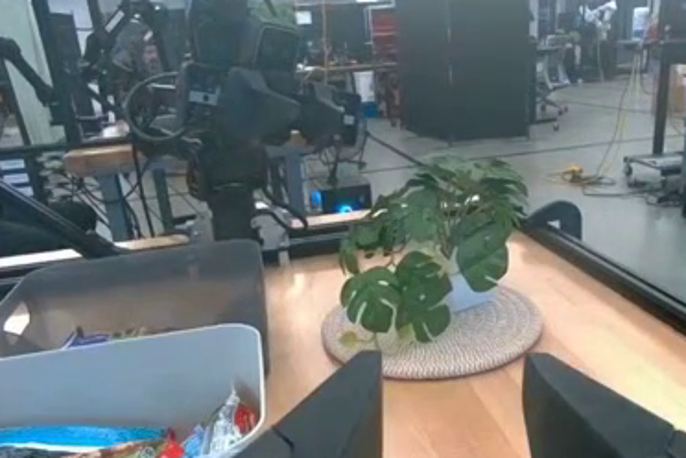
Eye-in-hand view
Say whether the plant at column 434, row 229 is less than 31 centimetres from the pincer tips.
nope

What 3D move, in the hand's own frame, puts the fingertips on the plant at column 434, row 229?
right 1.2 centimetres, down 7.3 centimetres and forward 38.0 centimetres

